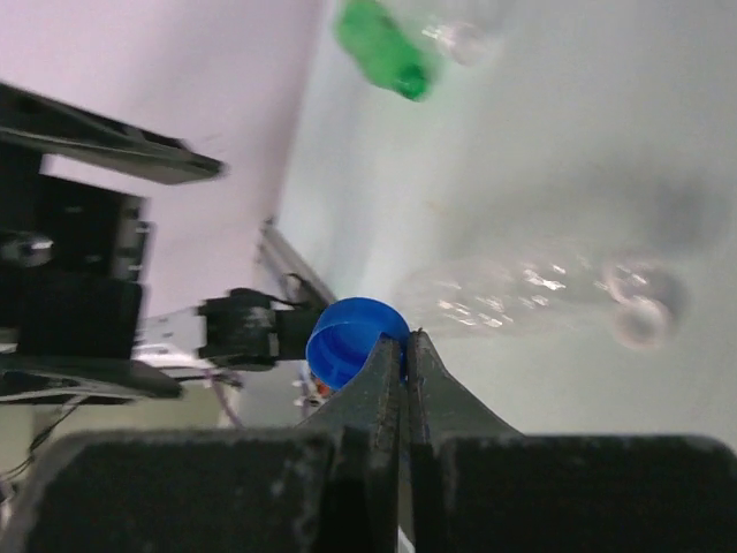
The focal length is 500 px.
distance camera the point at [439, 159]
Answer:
around 0.465 m
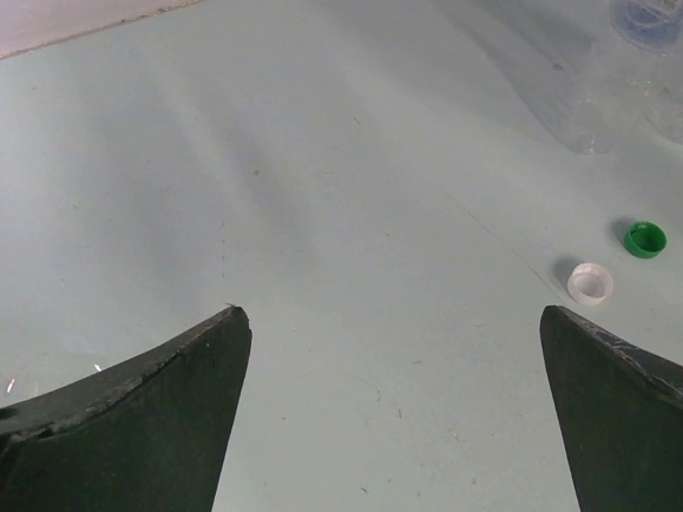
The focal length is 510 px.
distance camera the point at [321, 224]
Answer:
around 0.413 m
